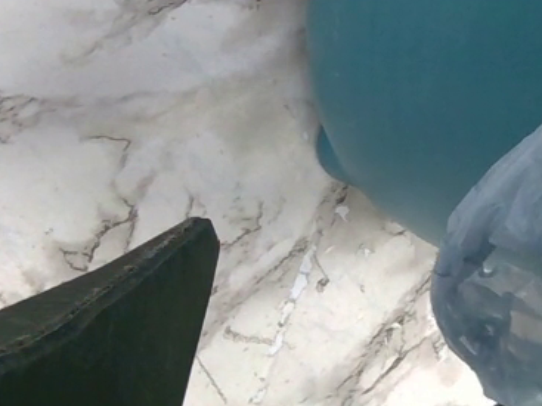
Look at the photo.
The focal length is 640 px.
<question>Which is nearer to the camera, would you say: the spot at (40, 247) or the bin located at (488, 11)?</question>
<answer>The bin located at (488, 11) is closer.</answer>
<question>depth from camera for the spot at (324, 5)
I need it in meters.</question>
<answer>Estimated at 0.236 meters.</answer>
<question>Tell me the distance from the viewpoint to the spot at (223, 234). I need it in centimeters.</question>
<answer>It's 29.3 centimeters away.</answer>
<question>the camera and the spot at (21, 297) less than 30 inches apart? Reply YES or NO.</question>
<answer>YES</answer>
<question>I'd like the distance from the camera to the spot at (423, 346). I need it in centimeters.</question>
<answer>Close to 36.2 centimeters.</answer>
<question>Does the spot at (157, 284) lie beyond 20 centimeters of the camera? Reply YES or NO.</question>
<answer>NO</answer>
